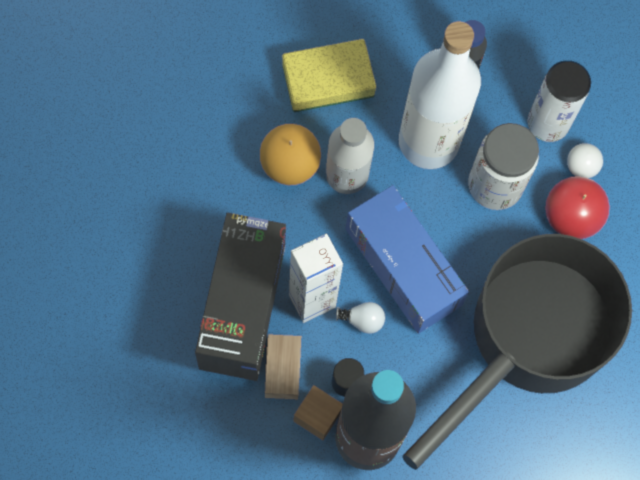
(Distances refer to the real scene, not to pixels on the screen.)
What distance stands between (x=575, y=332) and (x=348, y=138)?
0.363m

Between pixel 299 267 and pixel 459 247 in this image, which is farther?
pixel 459 247

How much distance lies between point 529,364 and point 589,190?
217 mm

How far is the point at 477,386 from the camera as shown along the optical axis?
1.587 metres

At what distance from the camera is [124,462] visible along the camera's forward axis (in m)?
1.654

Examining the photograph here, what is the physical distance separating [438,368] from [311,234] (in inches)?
8.76

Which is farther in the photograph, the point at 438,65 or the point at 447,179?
the point at 447,179

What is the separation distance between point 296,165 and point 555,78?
31.8 centimetres

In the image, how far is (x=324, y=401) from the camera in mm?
1640

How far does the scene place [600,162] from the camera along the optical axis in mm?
1745

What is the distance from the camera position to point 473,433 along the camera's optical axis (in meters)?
1.676

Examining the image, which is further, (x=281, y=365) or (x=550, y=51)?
(x=550, y=51)

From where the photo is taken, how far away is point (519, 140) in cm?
165.1

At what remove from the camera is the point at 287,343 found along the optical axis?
1671 mm

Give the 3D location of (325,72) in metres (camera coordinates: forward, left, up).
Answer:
(1.772, -0.007, 0.206)

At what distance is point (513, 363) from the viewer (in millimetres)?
1608

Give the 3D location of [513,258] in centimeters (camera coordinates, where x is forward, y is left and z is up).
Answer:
(169.6, -22.8, -2.2)
